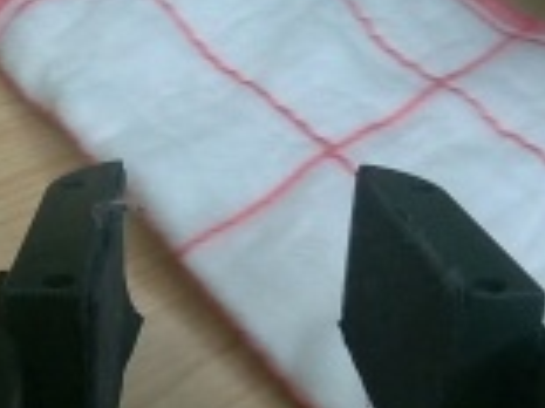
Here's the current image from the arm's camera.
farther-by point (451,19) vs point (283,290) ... 7.0 centimeters
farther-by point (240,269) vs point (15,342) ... 8.3 centimeters
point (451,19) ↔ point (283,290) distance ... 11.0 centimeters
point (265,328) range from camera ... 14.9 centimeters
